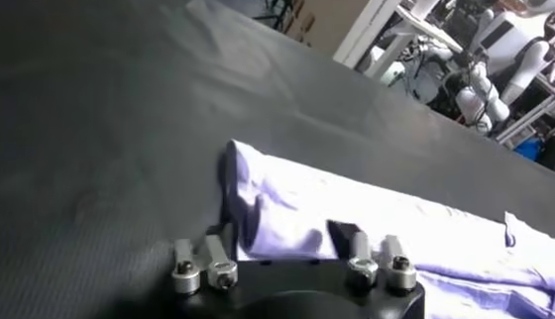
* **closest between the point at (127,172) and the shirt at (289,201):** point at (127,172)
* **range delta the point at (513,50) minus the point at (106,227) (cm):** 157.6
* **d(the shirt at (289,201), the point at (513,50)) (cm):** 206.1
